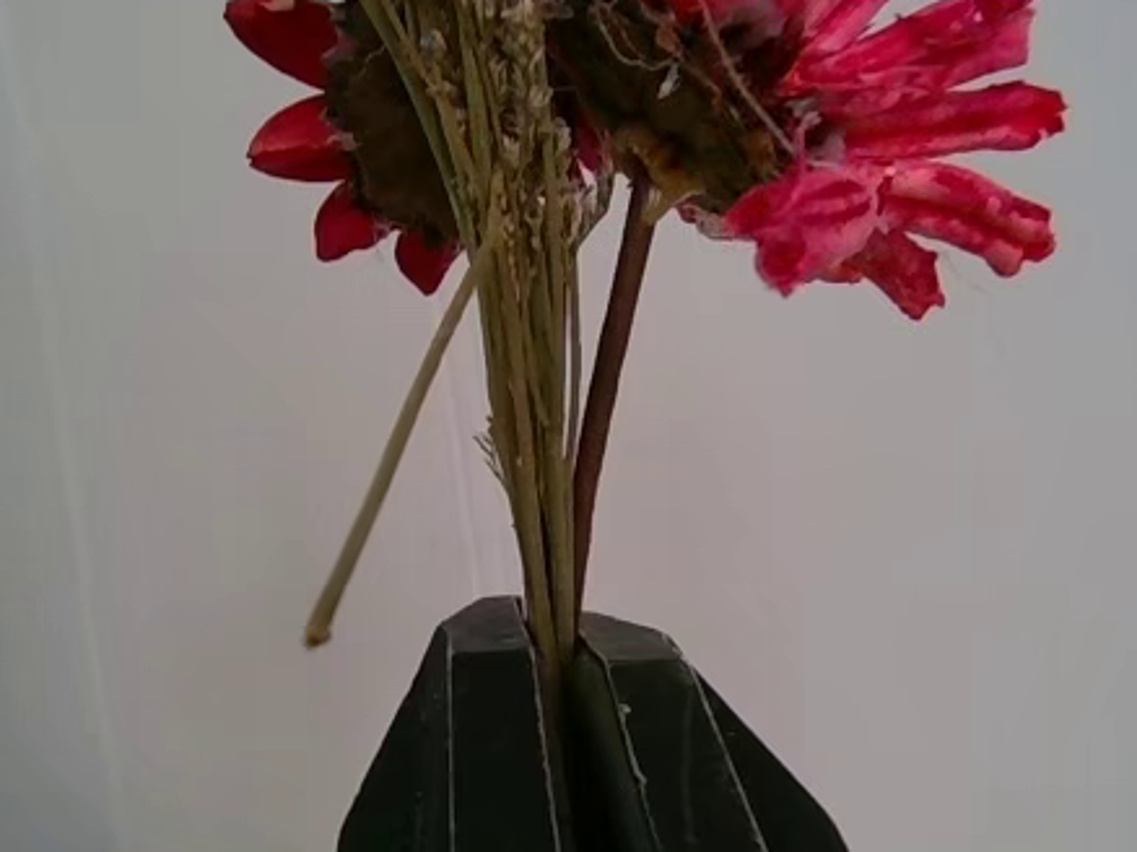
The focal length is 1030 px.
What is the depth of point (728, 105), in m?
0.104
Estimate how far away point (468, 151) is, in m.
0.092
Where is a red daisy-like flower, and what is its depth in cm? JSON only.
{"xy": [722, 55], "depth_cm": 10.2}
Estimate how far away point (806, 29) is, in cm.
10.5
